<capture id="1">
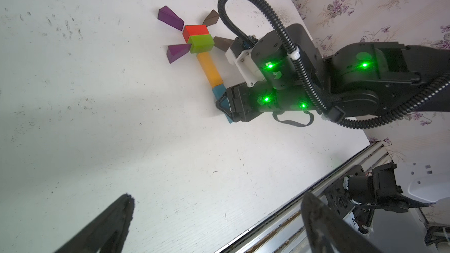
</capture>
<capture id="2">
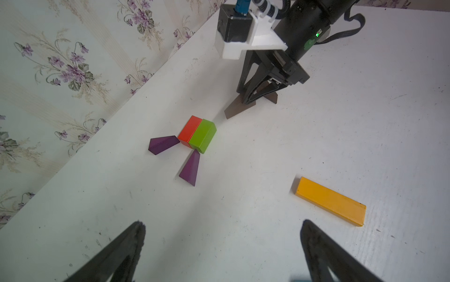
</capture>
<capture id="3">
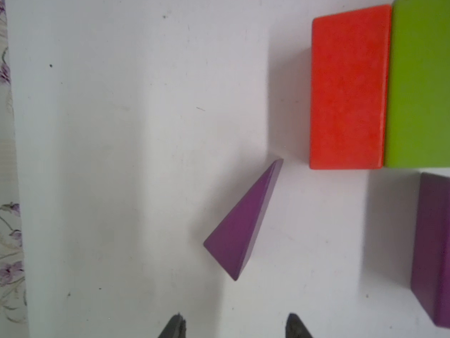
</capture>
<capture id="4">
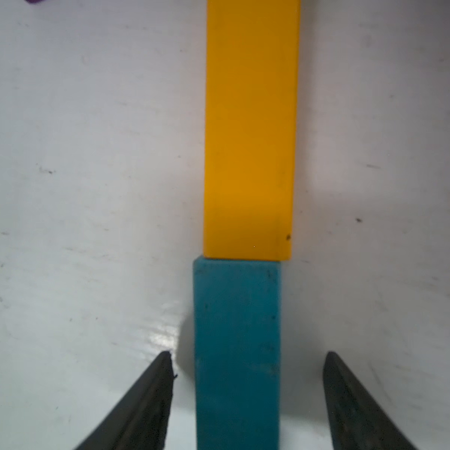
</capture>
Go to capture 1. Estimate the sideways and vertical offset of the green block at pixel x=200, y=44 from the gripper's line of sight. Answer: The lateral and vertical move bringing the gripper in line with the green block at pixel x=200, y=44 is 41 mm left and 24 mm up.
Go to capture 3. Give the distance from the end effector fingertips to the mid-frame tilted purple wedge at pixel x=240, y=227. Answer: The mid-frame tilted purple wedge at pixel x=240, y=227 is located 42 mm from the end effector's fingertips.
